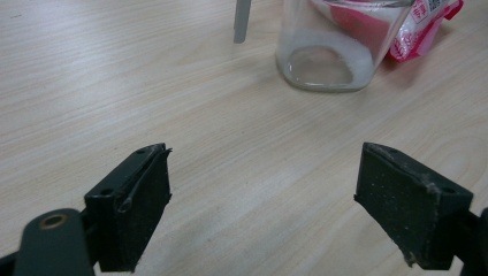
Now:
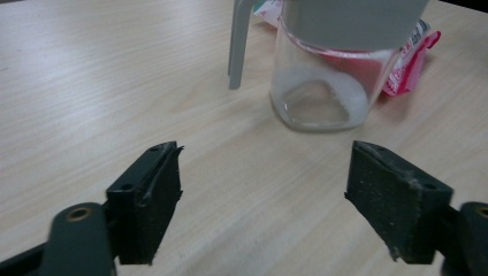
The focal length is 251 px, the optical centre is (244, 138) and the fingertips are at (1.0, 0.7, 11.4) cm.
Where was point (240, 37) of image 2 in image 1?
out of view
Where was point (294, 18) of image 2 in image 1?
out of view
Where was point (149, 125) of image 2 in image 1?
[153, 75]
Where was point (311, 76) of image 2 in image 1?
[318, 41]
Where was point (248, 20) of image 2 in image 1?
out of view
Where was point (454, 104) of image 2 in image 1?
[465, 75]
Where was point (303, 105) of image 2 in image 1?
[308, 66]
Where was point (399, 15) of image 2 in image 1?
out of view
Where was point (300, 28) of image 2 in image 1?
out of view
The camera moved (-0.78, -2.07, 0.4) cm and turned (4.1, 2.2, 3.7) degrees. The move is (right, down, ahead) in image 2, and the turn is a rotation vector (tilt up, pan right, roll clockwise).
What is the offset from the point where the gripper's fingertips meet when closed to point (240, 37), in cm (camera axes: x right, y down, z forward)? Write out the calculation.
Match in image 1: out of view, so can't triangulate
Depth: about 15.1 cm
Right of the camera = (x - centre x) * depth / focal length = (240 - 244) * 15.1 / 251 = -0.2 cm
Down from the camera = (y - centre y) * depth / focal length = (37 - 138) * 15.1 / 251 = -6.1 cm
Offset = (right, down, depth) - fingertips = (-0.2, -6.1, 15.1) - (1.0, 0.7, 11.4) = (-1.2, -6.8, 3.7) cm
If I closed now, would that point be between the fingertips? no
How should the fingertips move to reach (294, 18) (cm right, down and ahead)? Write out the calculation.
Match in image 1: out of view, so can't triangulate
Depth: about 15.6 cm
Right of the camera = (x - centre x) * depth / focal length = (294 - 244) * 15.6 / 251 = 3.1 cm
Down from the camera = (y - centre y) * depth / focal length = (18 - 138) * 15.6 / 251 = -7.5 cm
Offset = (right, down, depth) - fingertips = (3.1, -7.5, 15.6) - (1.0, 0.7, 11.4) = (2.1, -8.2, 4.2) cm
If I closed now, would that point be between the fingertips? no
